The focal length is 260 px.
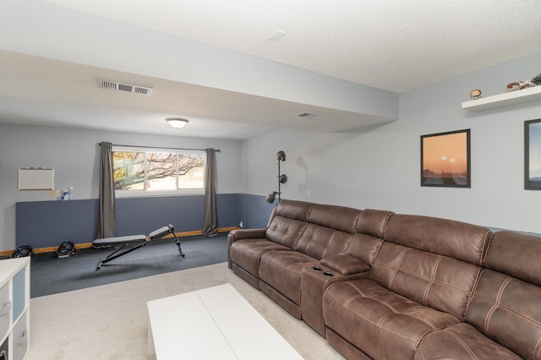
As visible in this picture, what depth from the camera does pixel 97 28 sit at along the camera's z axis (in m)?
1.78

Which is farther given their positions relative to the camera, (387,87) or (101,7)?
(387,87)

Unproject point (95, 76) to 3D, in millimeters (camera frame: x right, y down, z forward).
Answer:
(-1343, -793, 1968)

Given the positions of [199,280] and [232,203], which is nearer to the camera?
[199,280]

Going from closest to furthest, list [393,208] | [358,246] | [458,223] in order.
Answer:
[458,223] → [358,246] → [393,208]

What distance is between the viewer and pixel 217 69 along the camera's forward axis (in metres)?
2.22

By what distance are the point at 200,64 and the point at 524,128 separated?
2.93m

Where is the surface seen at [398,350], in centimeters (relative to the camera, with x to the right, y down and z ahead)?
(79, 105, 159)

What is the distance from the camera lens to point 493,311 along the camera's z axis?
65.2 inches

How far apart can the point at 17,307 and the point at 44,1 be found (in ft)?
7.19

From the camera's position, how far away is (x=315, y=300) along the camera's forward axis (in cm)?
232

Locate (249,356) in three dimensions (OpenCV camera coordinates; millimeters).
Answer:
(-123, 1045, 1523)

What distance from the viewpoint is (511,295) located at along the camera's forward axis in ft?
5.35

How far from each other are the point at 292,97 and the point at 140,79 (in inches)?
53.7

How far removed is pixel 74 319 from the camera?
8.75 ft

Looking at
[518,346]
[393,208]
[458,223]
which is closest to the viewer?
[518,346]

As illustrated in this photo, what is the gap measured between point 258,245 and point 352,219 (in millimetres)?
1367

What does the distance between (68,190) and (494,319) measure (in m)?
6.71

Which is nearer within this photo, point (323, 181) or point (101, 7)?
point (101, 7)

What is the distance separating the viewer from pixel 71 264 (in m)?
4.40

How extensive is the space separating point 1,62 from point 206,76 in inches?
53.8

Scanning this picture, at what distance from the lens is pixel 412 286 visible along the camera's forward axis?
2.13m

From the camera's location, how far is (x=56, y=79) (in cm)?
203
